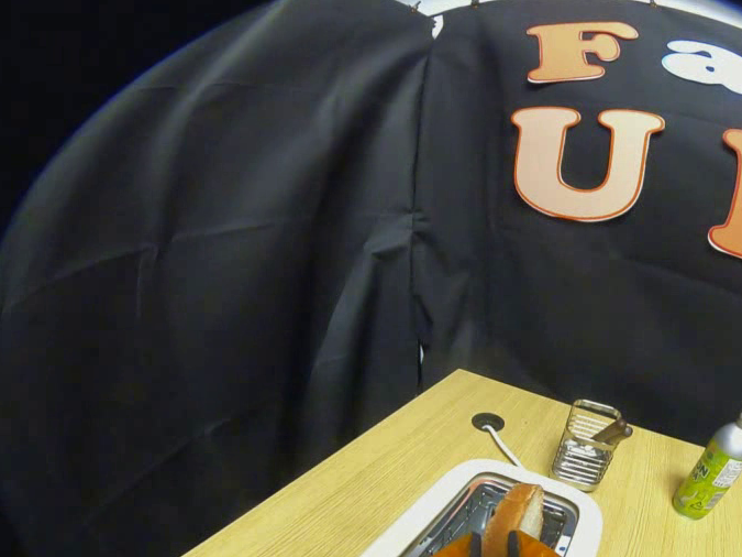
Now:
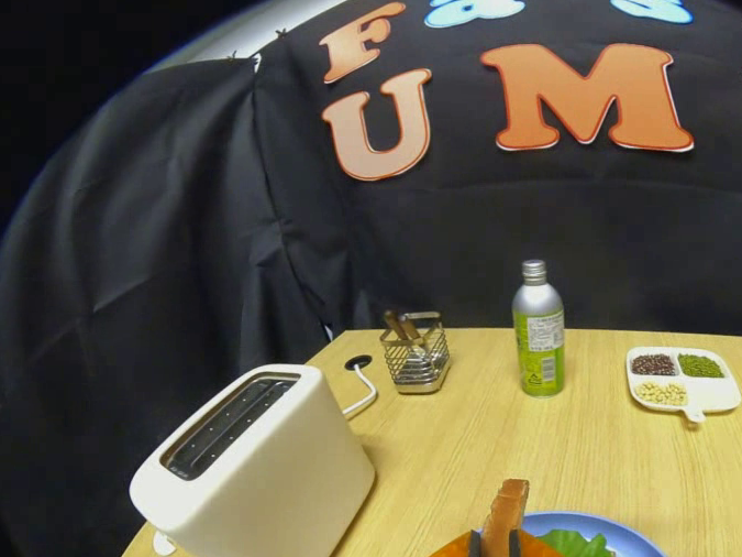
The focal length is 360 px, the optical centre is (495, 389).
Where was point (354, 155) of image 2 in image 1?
[537, 178]
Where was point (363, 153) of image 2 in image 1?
[549, 180]
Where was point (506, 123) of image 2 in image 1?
[725, 219]
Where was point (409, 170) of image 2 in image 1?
[598, 222]
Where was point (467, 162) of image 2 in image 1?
[660, 239]
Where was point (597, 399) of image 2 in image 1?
[732, 527]
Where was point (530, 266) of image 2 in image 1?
out of view
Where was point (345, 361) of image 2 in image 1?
[471, 415]
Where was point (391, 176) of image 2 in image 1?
[573, 220]
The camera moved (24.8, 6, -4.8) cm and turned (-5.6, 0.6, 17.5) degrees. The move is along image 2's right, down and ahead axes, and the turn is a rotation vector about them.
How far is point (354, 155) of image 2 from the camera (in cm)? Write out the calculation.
Same point in image 1: (537, 178)
Lens distortion: too large to triangulate
Depth by eye ≈ 63.5 cm
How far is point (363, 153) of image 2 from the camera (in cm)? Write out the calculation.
Same point in image 1: (549, 180)
Lens distortion: too large to triangulate
Depth by eye ≈ 62.3 cm
